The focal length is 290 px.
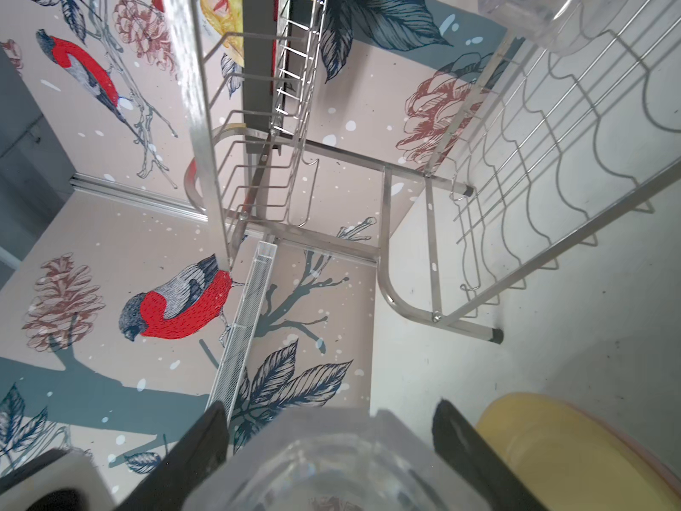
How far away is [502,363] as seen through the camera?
1.101 feet

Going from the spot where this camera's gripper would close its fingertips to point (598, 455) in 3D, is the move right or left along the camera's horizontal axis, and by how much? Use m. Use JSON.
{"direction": "right", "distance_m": 0.158}

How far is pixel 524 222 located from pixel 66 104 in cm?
96.4

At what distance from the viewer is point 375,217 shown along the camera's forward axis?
839mm

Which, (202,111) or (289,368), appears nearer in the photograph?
(202,111)

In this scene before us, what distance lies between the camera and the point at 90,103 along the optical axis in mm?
645

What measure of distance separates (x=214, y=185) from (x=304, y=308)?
0.682 m

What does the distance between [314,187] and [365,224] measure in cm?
19.2

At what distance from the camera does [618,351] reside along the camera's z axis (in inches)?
8.90

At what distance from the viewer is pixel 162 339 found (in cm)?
71.8

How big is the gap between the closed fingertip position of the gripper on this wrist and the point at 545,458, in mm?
222

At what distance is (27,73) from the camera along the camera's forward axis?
600 millimetres

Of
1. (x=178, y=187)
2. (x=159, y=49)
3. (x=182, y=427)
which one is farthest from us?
(x=178, y=187)

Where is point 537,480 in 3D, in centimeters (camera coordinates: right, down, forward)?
(15.1, 16.2, 22.7)

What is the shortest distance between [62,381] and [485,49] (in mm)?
1052

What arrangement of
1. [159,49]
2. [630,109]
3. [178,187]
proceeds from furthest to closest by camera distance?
[178,187], [159,49], [630,109]

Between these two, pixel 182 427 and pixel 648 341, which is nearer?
pixel 648 341

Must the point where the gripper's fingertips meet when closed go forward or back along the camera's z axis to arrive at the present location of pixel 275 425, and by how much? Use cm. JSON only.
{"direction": "back", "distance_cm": 1.9}

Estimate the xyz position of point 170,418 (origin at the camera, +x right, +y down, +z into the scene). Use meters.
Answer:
(-0.390, 0.348, 0.649)

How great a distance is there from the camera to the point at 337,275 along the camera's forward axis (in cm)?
92.1

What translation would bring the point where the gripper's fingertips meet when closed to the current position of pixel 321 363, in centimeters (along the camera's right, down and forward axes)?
(-4.8, 22.6, 69.3)

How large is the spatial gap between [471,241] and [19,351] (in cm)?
97.6

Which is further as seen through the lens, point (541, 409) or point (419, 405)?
point (419, 405)

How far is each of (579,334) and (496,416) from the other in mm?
99

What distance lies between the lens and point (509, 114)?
1.370 ft

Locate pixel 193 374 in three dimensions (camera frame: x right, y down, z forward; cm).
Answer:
(-36.3, 27.6, 70.1)

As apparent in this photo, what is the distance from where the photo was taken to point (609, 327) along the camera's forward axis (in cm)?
23.6
